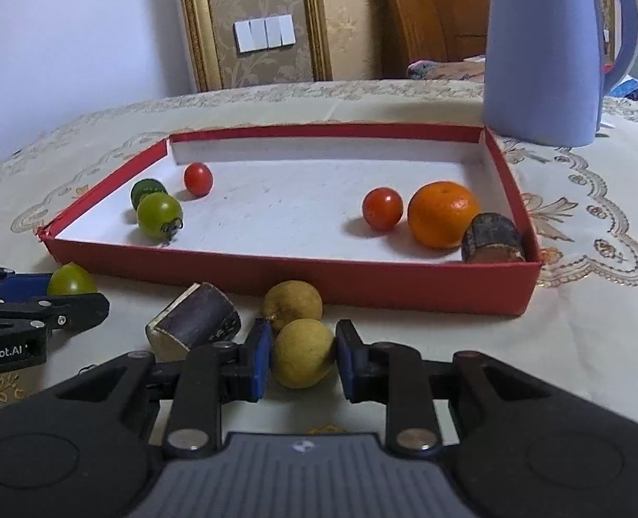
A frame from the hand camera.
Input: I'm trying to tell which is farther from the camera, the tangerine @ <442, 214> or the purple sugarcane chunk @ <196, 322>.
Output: The tangerine.
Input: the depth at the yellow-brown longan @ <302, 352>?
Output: 13.0 centimeters.
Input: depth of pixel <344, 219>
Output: 26.5 centimeters.
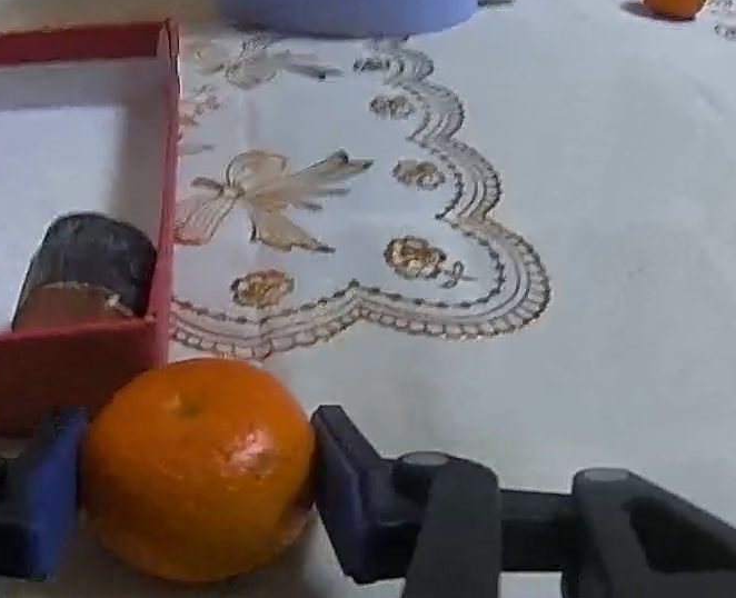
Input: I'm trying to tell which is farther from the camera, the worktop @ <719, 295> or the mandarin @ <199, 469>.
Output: The worktop.
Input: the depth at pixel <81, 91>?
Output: 31.4 centimeters.
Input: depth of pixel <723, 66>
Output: 39.8 centimeters.
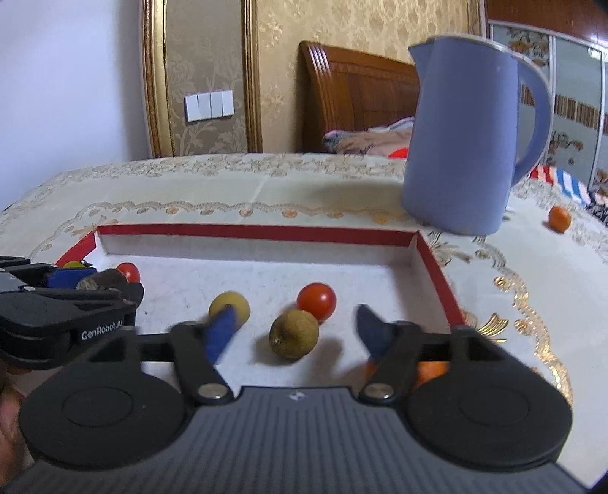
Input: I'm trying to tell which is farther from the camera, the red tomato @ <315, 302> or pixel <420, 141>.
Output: Pixel <420, 141>.
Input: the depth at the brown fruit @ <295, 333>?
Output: 14.7 centimeters.
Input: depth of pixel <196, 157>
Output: 57.1 centimeters.
